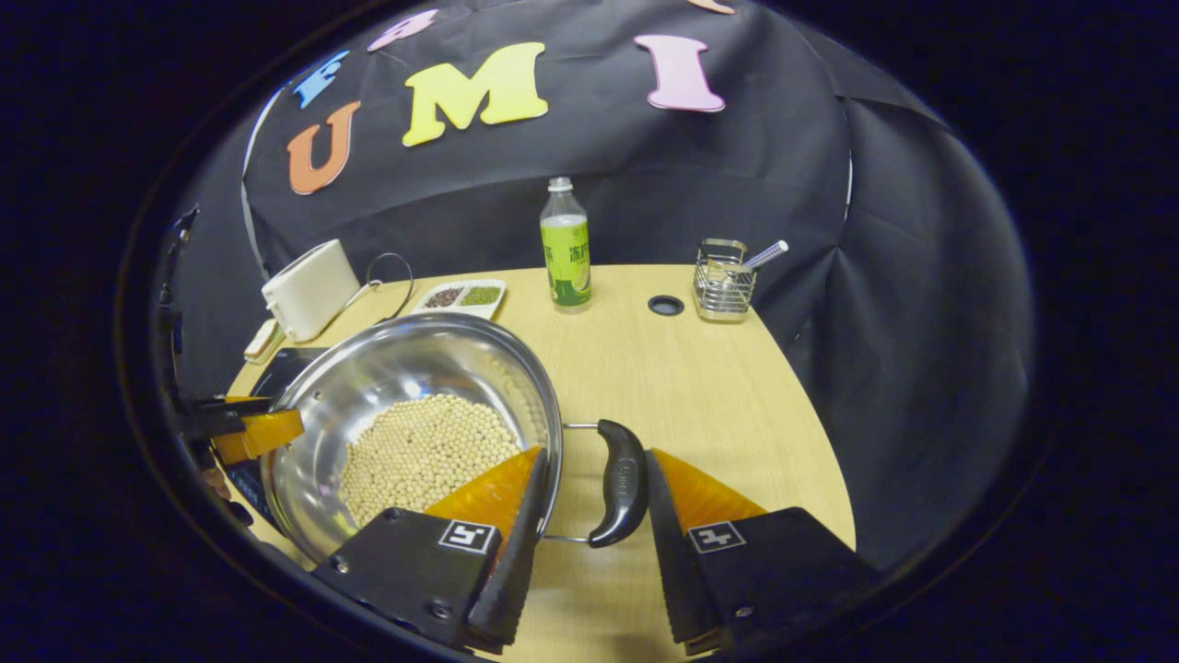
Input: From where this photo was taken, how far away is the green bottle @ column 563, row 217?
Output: 35.0 centimeters.
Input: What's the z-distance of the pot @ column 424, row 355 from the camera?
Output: 25.7 centimeters.
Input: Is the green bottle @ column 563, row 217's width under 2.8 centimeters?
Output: No.
